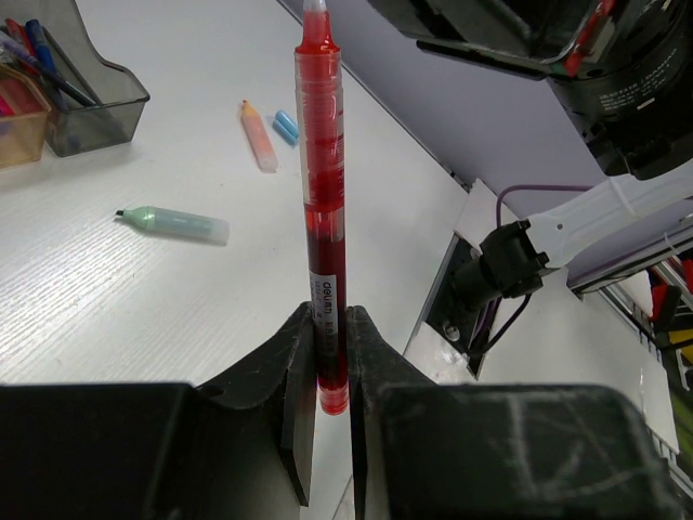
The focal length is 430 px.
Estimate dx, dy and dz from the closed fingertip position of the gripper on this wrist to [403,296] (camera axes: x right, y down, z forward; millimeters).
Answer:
(76, 23, 406)

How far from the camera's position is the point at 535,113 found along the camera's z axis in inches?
27.84

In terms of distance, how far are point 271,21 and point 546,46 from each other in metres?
0.676

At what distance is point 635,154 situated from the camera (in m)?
0.209

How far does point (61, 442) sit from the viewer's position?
0.104 ft

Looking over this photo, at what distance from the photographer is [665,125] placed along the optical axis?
0.199 metres

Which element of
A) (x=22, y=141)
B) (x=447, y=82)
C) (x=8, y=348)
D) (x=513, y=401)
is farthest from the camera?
(x=447, y=82)

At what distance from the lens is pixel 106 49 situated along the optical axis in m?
0.461

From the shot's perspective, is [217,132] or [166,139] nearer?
[166,139]

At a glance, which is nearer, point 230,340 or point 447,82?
point 230,340

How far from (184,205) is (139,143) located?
0.080m

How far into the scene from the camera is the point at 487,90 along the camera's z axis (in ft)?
2.347

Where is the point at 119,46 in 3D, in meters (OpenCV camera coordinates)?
(-0.260, -0.248, 0.473)

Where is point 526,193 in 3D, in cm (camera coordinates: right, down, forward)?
(33.4, -13.7, 79.5)

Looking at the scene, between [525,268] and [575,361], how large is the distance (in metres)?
0.330

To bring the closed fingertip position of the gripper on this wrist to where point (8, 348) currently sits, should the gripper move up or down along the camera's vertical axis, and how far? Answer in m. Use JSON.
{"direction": "down", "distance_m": 0.042}

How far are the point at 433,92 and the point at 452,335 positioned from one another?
17.38 inches

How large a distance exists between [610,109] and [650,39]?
0.124 ft

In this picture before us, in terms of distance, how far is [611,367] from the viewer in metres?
0.794

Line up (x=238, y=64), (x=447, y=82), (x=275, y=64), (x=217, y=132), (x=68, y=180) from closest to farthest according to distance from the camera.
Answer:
1. (x=68, y=180)
2. (x=217, y=132)
3. (x=238, y=64)
4. (x=275, y=64)
5. (x=447, y=82)

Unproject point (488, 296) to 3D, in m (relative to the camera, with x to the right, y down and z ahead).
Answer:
(0.191, 0.041, 0.580)

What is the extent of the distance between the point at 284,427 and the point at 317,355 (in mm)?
50

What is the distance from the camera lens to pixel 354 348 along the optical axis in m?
0.100

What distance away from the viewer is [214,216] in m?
0.444

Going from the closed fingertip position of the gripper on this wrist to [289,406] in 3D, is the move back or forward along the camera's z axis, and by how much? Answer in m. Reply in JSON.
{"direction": "back", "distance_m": 0.069}

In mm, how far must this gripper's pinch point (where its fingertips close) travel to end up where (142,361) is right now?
257

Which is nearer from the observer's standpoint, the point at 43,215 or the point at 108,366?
the point at 108,366
